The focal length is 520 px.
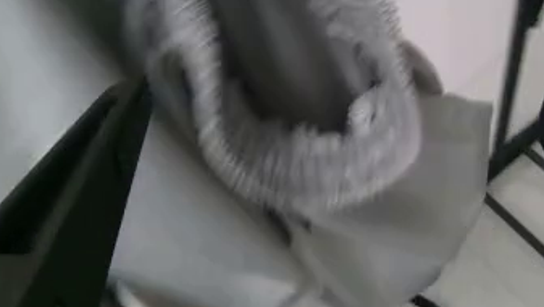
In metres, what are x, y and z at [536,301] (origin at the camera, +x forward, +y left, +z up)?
(0.976, -0.502, -0.279)

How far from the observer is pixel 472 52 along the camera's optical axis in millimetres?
1249

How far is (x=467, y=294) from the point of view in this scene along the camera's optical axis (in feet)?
3.342

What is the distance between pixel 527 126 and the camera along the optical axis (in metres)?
1.099

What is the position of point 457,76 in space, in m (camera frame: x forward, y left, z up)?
(1.232, -0.453, 0.187)

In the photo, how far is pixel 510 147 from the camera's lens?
1.079m

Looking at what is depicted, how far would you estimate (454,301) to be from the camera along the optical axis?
1022 millimetres

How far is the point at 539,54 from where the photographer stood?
1203 mm

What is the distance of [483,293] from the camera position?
1.012m

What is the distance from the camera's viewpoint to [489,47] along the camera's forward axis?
1.242m

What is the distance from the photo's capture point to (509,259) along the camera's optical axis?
102.3 cm
